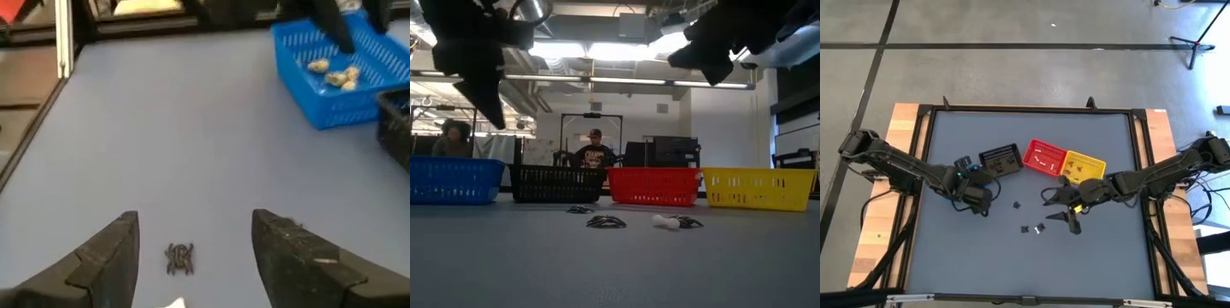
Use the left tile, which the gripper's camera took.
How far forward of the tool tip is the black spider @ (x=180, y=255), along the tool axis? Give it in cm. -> 13.6
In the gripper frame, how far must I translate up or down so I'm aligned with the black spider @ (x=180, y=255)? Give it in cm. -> down 10.7
